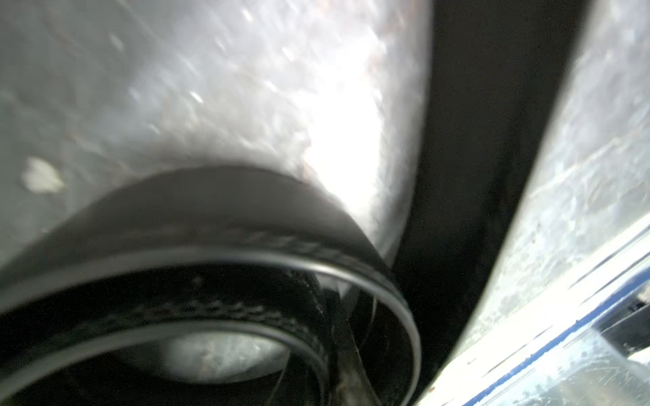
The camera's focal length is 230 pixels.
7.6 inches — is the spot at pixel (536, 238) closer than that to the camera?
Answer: yes
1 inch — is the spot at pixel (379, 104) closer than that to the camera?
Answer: no
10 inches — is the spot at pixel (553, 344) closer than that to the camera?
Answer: yes
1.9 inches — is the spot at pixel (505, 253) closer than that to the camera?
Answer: no
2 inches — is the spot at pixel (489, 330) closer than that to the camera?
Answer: no
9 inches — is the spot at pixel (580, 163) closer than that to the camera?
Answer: yes
